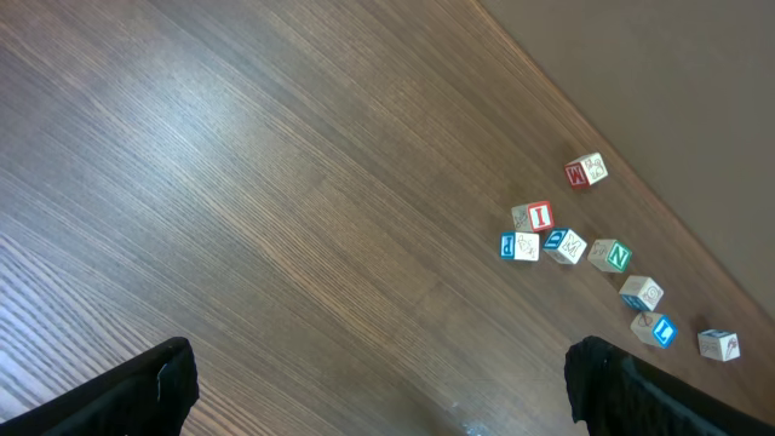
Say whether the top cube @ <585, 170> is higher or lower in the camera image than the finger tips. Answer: higher
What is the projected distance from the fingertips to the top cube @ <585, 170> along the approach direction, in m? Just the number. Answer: 0.368
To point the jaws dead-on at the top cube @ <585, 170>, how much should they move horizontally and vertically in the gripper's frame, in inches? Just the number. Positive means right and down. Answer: (9.0, 3.1)
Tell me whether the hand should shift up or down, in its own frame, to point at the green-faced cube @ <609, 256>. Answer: down
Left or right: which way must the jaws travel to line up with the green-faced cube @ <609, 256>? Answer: right
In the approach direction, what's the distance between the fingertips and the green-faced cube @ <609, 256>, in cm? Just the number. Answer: 32.5
